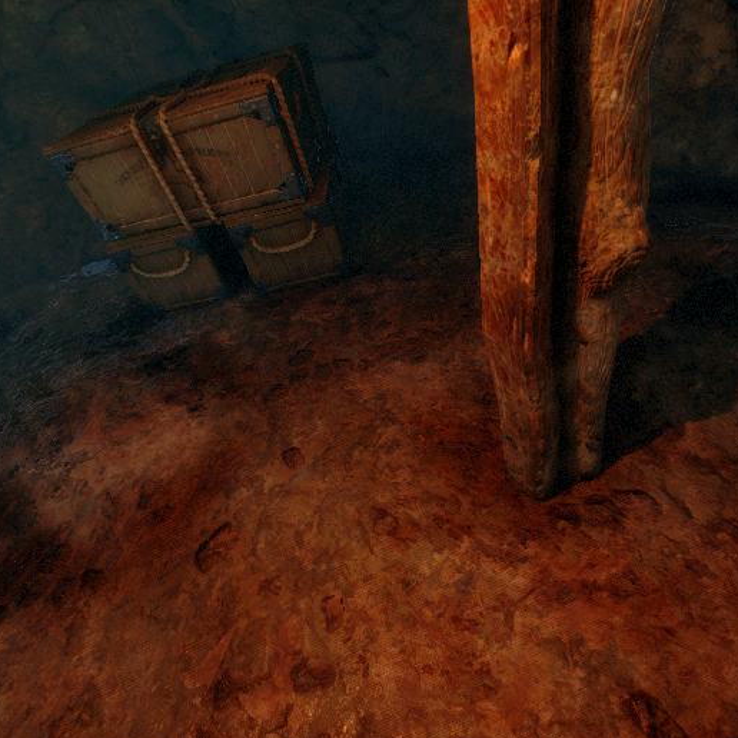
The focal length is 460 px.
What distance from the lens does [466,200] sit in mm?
5091

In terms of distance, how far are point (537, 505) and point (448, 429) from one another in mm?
777

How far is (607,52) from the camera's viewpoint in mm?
1149

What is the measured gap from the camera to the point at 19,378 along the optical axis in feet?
15.5

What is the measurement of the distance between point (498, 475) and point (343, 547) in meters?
0.93

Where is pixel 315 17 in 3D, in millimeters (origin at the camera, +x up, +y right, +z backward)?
(4692, -710, -6389)

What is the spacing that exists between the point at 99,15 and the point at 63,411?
6112 mm

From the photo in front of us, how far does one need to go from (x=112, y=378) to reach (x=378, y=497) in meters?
2.84

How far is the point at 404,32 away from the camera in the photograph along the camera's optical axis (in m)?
6.20

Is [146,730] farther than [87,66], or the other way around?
[87,66]

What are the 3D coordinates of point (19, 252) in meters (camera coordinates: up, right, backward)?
(1.66, -5.05, -6.84)

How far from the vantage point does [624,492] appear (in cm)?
226

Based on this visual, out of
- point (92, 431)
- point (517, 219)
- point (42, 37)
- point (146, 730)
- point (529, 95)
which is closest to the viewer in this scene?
point (529, 95)

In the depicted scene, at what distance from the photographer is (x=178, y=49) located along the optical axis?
7152mm

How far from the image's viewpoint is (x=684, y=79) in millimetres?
4058

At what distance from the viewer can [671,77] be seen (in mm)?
4133

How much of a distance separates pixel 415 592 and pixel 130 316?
15.1 ft

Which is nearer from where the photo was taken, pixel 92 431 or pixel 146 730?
pixel 146 730

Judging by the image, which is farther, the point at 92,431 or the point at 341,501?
the point at 92,431

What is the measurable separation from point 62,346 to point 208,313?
1753mm

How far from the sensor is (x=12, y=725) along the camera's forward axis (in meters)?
2.13

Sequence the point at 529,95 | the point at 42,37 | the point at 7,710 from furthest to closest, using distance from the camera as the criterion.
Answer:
1. the point at 42,37
2. the point at 7,710
3. the point at 529,95

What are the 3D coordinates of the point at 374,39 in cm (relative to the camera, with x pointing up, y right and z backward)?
(446, 8, -643)
